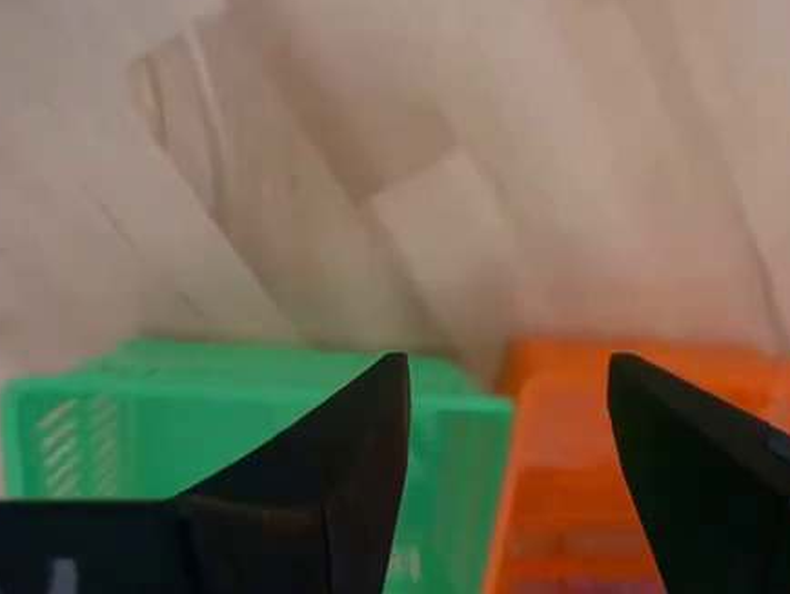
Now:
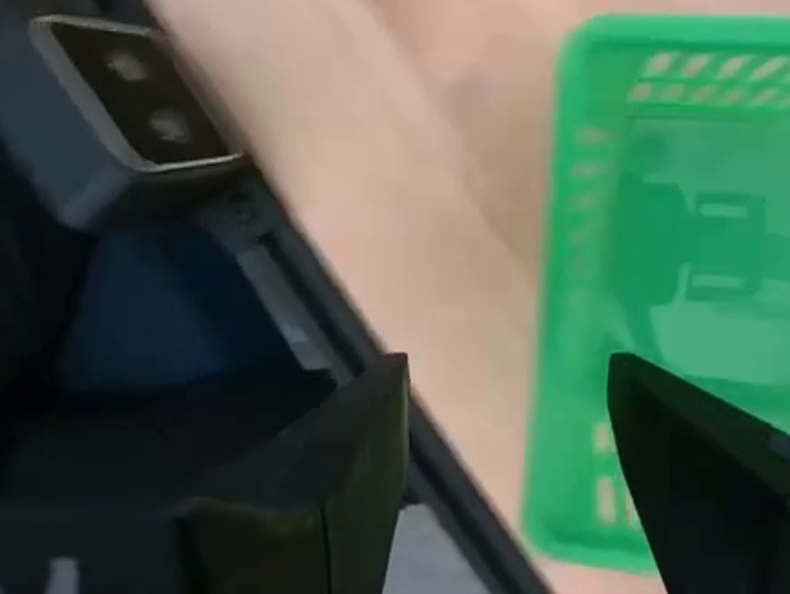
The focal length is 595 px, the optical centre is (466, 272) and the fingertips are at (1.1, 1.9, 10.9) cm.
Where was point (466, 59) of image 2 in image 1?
[3, 303]
